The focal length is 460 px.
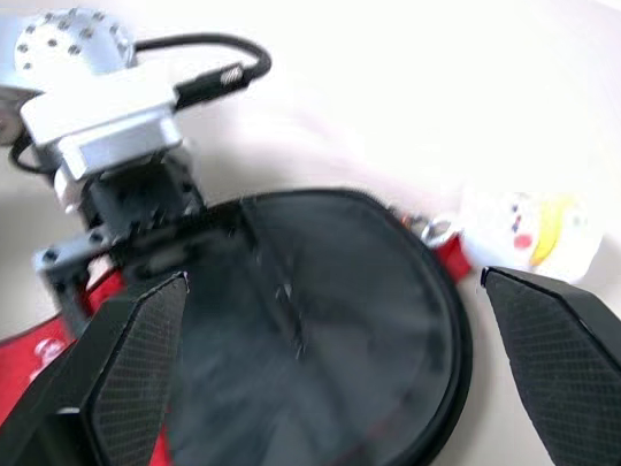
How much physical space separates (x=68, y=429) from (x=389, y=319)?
17.4 cm

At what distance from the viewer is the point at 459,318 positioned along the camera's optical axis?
0.700ft

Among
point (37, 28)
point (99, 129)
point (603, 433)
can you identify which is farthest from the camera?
point (37, 28)

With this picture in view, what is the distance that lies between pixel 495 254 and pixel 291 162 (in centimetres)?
13.5

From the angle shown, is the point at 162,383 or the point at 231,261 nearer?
the point at 162,383

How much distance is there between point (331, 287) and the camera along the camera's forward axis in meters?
0.227

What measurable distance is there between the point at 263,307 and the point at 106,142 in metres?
0.104

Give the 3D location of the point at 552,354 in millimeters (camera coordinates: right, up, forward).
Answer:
(42, -21, 79)

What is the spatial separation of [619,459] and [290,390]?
0.146 m

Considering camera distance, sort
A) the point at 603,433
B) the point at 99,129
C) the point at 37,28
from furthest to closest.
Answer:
the point at 37,28, the point at 99,129, the point at 603,433

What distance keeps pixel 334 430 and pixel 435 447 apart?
42mm

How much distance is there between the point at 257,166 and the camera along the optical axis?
0.965 feet

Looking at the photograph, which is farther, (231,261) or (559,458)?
(231,261)

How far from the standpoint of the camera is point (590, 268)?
242 millimetres

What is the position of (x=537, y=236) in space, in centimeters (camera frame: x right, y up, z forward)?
(11.2, -0.2, 22.7)

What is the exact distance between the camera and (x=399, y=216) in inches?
10.37

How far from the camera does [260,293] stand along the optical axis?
0.720ft

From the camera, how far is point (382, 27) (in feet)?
1.319

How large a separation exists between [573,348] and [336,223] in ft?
0.601

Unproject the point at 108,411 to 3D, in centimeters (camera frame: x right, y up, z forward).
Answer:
(-2.8, -2.5, 6.1)

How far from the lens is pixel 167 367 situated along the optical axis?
88 mm

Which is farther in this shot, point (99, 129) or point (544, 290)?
point (99, 129)

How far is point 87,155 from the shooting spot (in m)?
0.154
